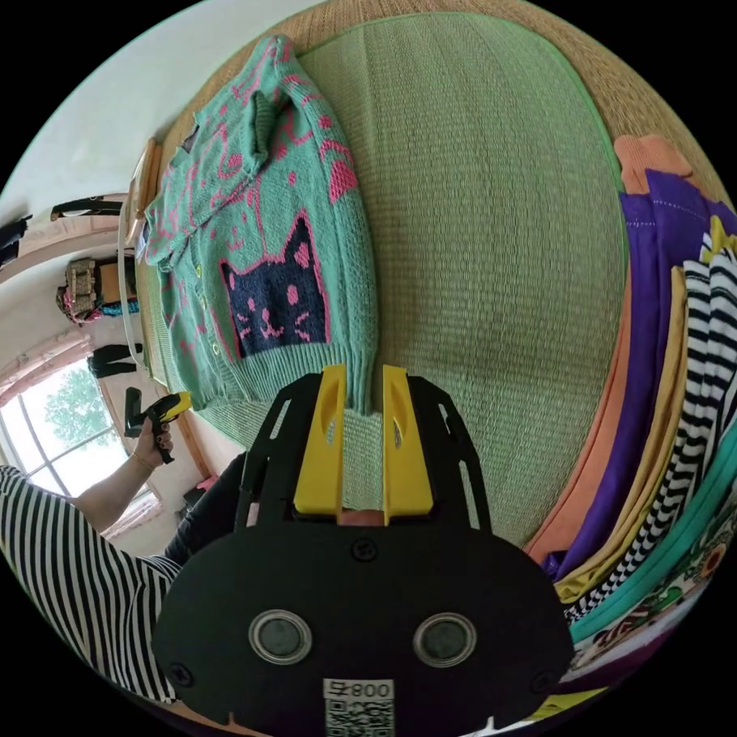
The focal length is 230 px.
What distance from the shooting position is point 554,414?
0.441ft

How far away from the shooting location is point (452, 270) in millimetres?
144

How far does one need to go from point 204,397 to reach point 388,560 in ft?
1.778

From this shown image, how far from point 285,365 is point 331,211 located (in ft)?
0.537

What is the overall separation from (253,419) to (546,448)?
0.383 meters

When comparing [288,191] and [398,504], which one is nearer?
[398,504]

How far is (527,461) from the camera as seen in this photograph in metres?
0.152

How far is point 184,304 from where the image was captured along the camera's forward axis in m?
0.364

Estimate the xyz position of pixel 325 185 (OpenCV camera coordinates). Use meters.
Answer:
(-0.035, -0.154, 0.154)

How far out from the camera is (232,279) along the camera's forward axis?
0.259 meters

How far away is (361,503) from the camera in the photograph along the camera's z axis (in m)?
0.265

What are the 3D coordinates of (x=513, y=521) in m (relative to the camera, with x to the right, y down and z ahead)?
(0.146, 0.151, 0.167)

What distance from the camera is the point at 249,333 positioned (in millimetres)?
265

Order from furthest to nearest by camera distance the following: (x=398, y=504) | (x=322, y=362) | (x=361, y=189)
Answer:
(x=322, y=362) → (x=361, y=189) → (x=398, y=504)

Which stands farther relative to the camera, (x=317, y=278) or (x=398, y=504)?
(x=317, y=278)

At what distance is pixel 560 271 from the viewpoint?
0.108 metres

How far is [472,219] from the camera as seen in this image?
125 millimetres

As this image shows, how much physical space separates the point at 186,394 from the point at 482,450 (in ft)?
1.945

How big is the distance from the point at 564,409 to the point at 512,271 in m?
0.106

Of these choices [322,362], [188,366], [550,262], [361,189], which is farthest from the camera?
[188,366]

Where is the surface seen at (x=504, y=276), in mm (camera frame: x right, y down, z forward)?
(91, -62, 129)

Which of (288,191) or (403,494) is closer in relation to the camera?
(403,494)

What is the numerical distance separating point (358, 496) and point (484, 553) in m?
0.254
